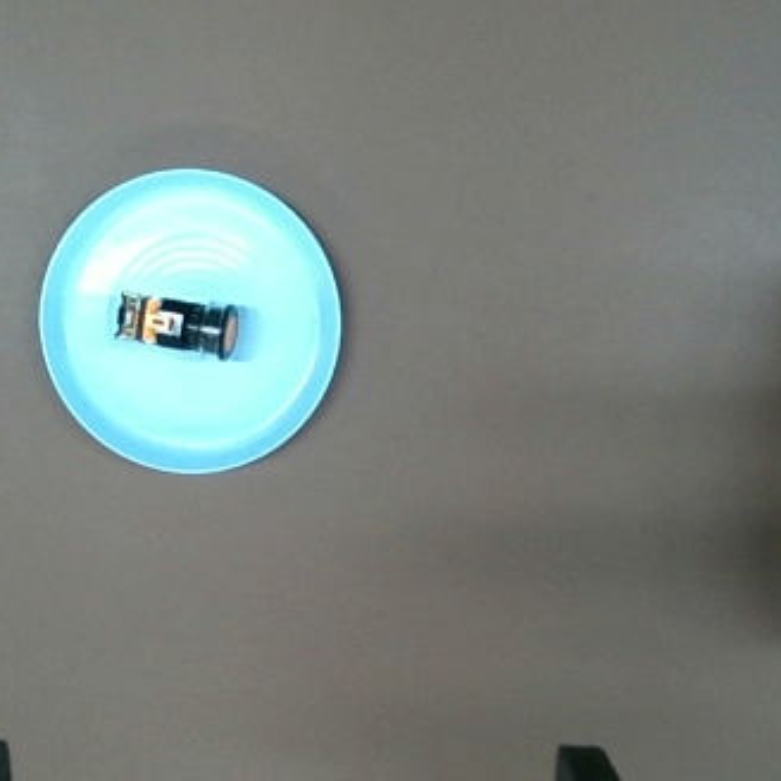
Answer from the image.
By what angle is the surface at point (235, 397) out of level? 2°
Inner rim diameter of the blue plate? 171mm
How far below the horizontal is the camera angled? 85°
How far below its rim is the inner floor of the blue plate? 10mm
